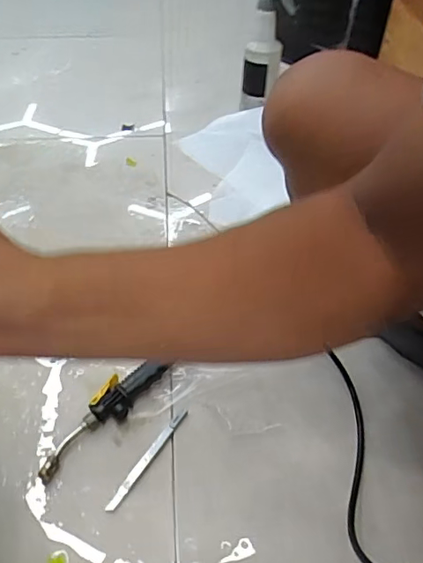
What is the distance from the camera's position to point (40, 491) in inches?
23.45

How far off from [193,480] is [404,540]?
245 mm

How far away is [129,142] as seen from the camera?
107.8cm

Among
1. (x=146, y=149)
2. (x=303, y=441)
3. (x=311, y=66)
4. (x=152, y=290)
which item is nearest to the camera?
(x=152, y=290)

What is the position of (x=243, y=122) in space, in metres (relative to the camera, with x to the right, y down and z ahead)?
(0.065, -0.326, 1.081)

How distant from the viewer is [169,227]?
0.952 meters

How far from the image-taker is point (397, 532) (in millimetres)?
590

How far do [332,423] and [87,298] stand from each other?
485 mm

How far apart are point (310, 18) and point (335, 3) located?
0.201 feet

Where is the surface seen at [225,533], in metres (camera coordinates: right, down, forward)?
(0.015, 0.287, 0.588)

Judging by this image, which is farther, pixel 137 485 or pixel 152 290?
pixel 137 485

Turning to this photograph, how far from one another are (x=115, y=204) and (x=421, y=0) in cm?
67.7

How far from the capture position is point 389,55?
1.086 metres

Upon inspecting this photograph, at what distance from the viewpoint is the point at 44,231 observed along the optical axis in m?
0.915

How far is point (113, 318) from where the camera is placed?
27.7 cm

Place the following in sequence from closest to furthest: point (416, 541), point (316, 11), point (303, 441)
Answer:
point (416, 541) < point (303, 441) < point (316, 11)

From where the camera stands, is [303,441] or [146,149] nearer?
[303,441]

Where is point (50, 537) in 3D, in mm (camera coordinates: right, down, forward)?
(-180, 287, 570)

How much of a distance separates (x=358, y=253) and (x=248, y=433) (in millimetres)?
414

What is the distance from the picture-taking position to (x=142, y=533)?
583mm

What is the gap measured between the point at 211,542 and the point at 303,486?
0.128m

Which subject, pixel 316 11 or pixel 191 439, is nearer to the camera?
pixel 191 439

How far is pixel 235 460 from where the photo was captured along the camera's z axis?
0.642 metres
